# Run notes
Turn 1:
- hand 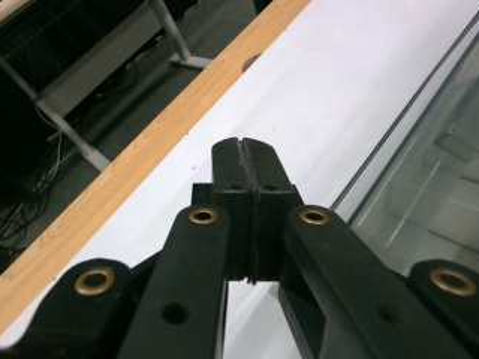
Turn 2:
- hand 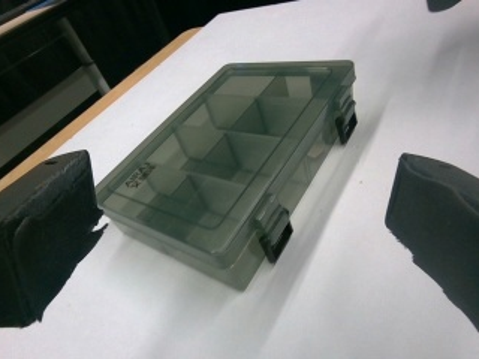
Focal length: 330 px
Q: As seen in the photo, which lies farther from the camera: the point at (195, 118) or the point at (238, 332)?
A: The point at (195, 118)
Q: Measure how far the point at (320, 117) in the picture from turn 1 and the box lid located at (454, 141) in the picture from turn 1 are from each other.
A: 0.122 m
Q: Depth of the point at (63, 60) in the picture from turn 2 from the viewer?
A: 1.743 m
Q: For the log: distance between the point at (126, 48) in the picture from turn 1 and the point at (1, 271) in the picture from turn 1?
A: 1.186 m
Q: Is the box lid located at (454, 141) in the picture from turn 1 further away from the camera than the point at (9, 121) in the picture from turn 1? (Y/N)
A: N
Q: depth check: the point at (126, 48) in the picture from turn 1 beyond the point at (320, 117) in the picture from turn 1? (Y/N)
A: Y
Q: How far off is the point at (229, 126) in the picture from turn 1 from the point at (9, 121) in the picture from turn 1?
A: 1.738 m
